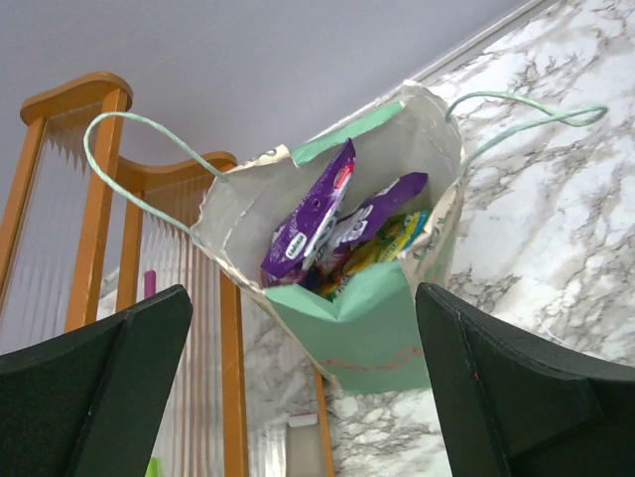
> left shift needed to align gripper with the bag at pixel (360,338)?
No
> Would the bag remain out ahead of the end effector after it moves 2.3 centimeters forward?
Yes
